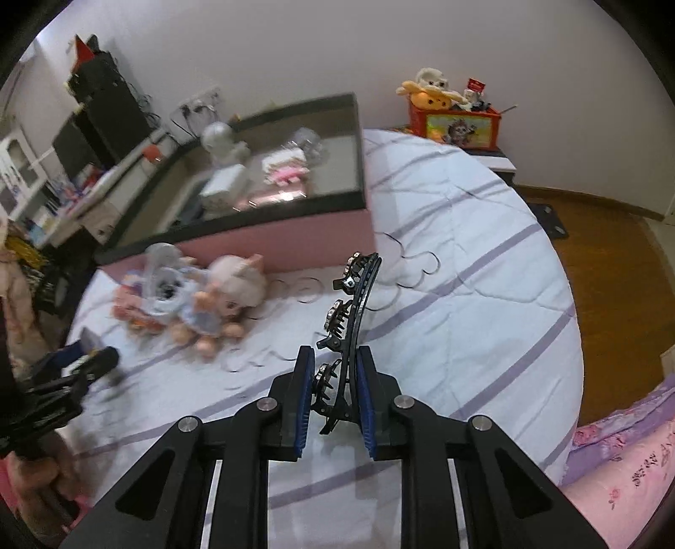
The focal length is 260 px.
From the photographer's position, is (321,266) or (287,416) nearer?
(287,416)

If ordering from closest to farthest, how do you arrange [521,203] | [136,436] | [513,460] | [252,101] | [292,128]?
[513,460] < [136,436] < [521,203] < [292,128] < [252,101]

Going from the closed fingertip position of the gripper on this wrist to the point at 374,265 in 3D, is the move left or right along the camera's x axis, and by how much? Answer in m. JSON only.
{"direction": "right", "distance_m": 0.020}

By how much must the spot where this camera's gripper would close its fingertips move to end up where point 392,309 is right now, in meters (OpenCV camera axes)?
(0.035, -0.025, 0.025)

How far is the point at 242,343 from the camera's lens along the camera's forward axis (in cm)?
16.4

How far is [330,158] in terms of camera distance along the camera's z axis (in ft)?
0.880

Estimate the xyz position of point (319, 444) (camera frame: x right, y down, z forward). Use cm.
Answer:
(-0.7, 8.0, 11.8)

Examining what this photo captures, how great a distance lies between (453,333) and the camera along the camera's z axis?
0.447ft

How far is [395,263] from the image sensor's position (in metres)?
0.171

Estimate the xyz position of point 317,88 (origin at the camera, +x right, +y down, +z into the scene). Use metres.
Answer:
(-0.065, -0.824, 0.829)

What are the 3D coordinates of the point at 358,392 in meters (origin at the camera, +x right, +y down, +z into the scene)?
(0.010, 0.040, 0.097)

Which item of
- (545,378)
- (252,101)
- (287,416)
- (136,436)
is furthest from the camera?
(252,101)

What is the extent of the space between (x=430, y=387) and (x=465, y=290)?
0.066m

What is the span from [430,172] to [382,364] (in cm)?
18.5

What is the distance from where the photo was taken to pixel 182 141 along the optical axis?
100.0 centimetres

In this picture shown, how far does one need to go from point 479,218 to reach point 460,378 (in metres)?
0.127

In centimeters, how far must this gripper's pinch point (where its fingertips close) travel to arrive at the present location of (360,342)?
2.4

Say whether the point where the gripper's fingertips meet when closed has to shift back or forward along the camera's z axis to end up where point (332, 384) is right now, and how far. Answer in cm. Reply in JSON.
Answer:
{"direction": "back", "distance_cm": 2.1}

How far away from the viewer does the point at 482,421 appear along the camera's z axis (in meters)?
0.062

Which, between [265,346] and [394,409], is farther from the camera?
[265,346]

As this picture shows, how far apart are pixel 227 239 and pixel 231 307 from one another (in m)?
0.046

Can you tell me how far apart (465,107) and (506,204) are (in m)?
0.827

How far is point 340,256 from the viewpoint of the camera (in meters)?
0.175

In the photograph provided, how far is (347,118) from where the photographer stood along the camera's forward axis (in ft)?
0.926

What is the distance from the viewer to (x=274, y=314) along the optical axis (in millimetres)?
172

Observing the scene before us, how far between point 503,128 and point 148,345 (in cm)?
140.0

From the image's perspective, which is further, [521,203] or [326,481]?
[521,203]
